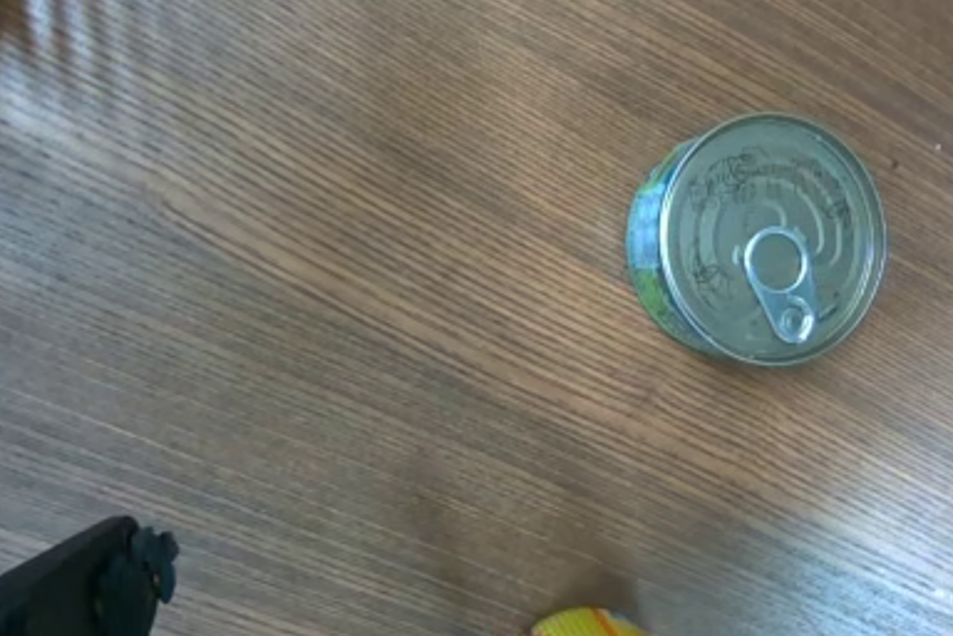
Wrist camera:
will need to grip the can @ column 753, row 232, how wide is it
81 millimeters
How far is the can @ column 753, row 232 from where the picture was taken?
243 millimeters
